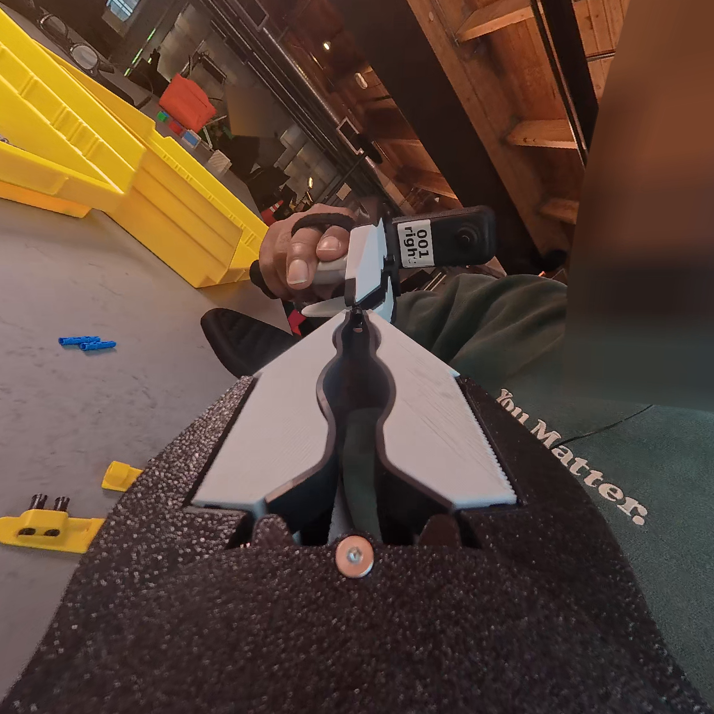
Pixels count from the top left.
<question>Find the distance between the yellow plate at <42, 529> and the camera.</question>
<answer>Close to 13.9 centimetres.</answer>
<question>Which one's further back, the desk at <55, 401> or the small dark pin at <356, 328>?</question>
<answer>The desk, by depth.</answer>
<question>Next: the spot at pixel <432, 129> or the spot at pixel <313, 234>, which is closer to the camera?</question>
<answer>The spot at pixel <313, 234> is nearer the lens.</answer>
<question>Relative to the camera, is the spot at pixel <244, 211> farther off than the spot at pixel <600, 493>? (Y/N)</question>
<answer>Y</answer>
